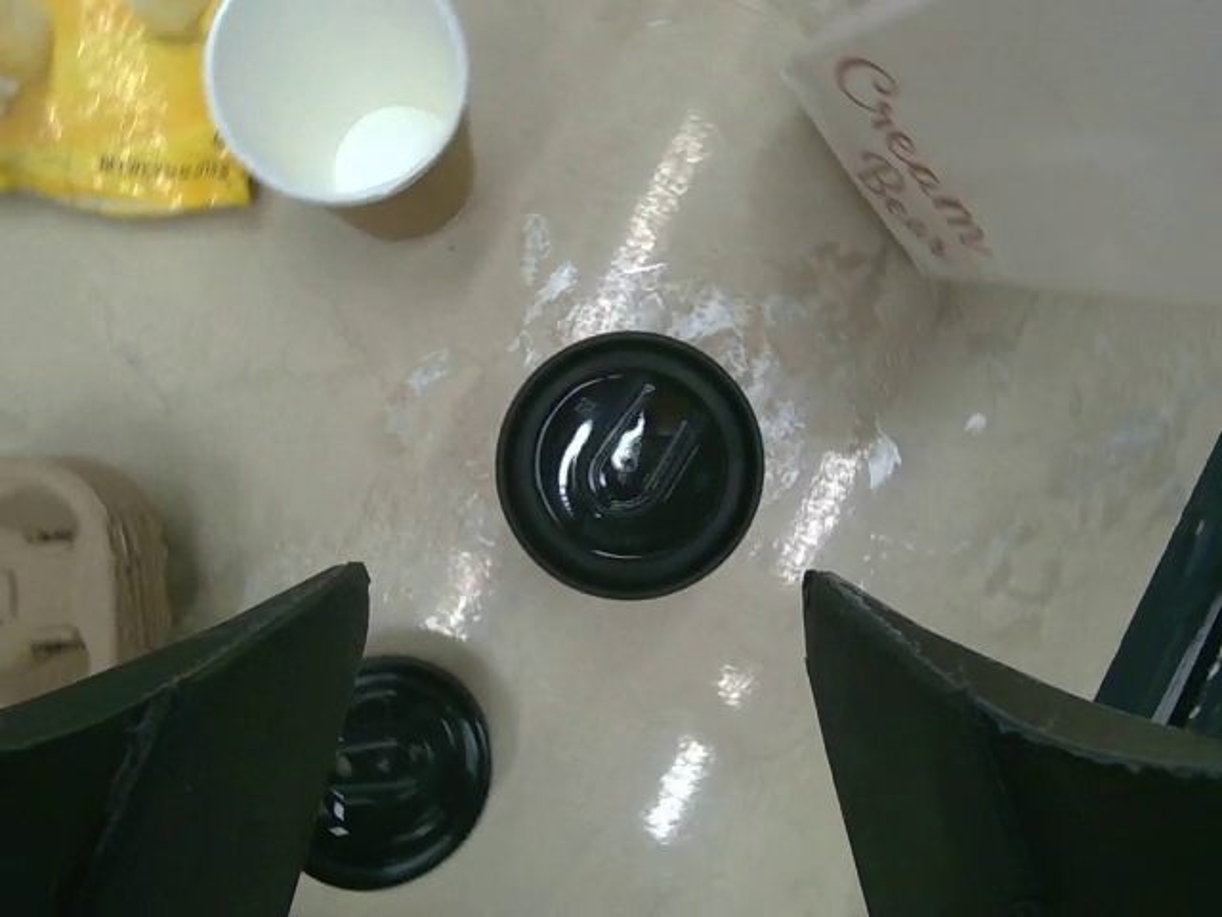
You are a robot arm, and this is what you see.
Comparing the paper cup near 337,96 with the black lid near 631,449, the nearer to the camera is the black lid.
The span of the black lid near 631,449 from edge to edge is 3 in.
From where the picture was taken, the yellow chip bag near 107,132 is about 12 in away.
